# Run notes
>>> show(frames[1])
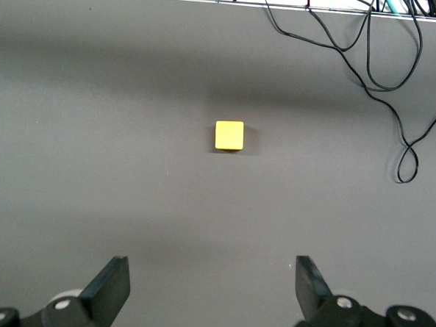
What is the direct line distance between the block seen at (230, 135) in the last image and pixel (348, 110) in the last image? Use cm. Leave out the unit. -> 24.0
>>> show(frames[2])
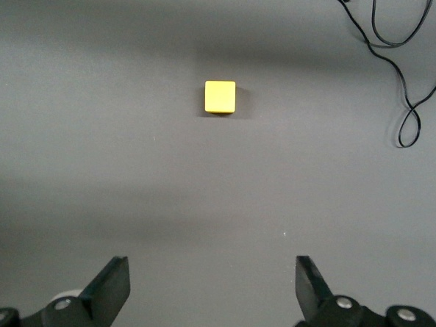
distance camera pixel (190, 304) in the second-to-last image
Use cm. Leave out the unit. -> 57.5
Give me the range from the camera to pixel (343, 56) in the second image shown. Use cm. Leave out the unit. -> 50.2
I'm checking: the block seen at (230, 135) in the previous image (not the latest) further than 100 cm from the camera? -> no
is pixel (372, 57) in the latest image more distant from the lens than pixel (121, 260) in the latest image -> yes
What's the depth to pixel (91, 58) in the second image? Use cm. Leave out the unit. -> 51.9
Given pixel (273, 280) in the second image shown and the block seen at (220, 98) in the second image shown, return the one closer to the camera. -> block seen at (220, 98) in the second image shown
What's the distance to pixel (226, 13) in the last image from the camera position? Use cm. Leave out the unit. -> 50.1
